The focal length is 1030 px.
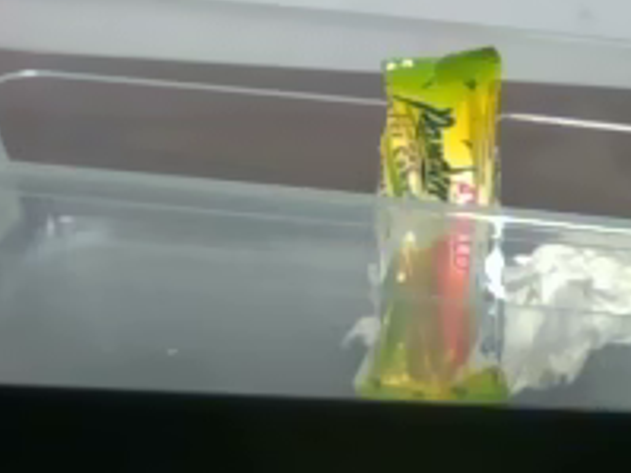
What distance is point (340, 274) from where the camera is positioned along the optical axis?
0.308 meters

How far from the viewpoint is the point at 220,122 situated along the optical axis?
43.7 cm

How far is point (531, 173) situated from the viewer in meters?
0.406

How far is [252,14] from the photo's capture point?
16.36 inches

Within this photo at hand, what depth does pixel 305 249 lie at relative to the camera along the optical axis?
0.304 metres

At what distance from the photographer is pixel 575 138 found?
0.392 m

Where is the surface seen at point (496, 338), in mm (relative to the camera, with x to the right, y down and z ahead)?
(54, 30, 306)

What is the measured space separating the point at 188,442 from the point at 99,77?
175 mm

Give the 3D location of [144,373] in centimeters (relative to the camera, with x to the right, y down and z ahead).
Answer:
(-5.2, 4.4, 35.5)

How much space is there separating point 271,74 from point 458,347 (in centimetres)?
15.6

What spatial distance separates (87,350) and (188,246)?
6.4cm

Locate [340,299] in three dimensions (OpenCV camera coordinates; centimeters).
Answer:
(0.9, 1.9, 31.4)

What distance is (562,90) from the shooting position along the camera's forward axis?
1.265 feet

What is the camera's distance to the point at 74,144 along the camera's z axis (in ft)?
1.484

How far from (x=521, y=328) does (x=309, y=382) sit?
7.5cm

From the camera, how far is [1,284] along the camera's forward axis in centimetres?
34.7

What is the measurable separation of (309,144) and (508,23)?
0.211 meters
